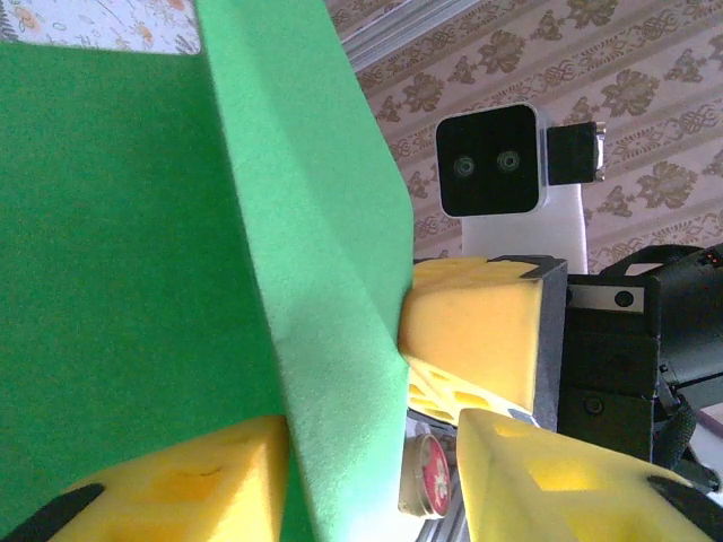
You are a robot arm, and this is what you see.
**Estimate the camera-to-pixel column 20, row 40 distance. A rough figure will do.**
29 cm

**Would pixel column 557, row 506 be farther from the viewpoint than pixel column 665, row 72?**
No

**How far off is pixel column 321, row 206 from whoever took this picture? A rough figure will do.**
8 cm

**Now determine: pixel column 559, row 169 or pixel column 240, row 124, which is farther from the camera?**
Pixel column 559, row 169

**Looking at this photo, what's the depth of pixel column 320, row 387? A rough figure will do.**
8 cm

